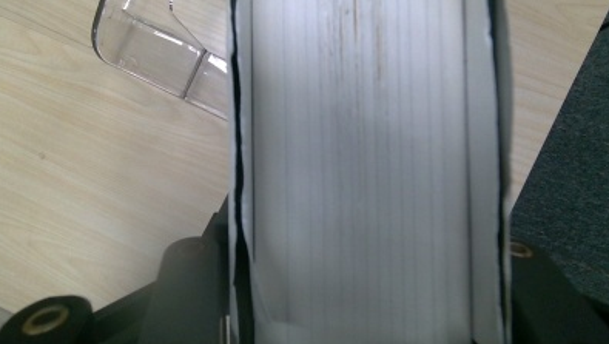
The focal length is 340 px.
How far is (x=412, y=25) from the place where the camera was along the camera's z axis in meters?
0.062

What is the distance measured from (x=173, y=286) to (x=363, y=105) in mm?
50

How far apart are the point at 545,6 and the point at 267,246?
321 mm

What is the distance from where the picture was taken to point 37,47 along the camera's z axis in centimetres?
29.7

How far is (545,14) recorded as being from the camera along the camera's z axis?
10.57 inches

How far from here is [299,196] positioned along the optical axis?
0.210 ft

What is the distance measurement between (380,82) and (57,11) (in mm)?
352

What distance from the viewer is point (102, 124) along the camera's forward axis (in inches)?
11.67

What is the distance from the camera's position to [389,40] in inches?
2.44

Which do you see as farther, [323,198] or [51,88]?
[51,88]

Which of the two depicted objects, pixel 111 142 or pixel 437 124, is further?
pixel 111 142

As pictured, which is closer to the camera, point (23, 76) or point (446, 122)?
point (446, 122)

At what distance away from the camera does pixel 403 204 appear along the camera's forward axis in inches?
2.47

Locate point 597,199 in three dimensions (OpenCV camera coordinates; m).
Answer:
(0.849, 0.080, 0.970)

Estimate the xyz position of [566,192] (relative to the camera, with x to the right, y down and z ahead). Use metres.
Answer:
(0.765, 0.058, 0.976)

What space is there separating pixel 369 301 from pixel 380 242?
0.012m

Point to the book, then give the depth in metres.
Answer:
(361,173), 0.063 metres

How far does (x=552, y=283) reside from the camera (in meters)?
0.063
